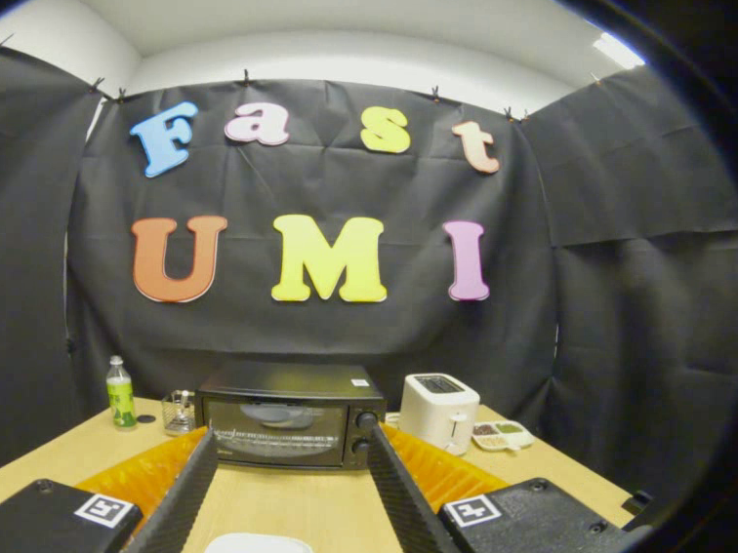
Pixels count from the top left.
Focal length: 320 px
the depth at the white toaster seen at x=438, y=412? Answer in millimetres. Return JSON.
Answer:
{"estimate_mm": 564}
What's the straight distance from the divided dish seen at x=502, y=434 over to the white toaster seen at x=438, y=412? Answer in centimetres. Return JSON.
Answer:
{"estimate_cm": 24.6}
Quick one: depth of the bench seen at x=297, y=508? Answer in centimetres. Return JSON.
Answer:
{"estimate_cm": 36.7}
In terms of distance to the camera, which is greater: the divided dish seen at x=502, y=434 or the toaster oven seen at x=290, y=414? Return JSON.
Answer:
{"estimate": "divided dish"}
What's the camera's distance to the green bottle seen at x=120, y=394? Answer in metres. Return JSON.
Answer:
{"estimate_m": 0.498}
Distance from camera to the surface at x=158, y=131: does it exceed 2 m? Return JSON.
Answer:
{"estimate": false}
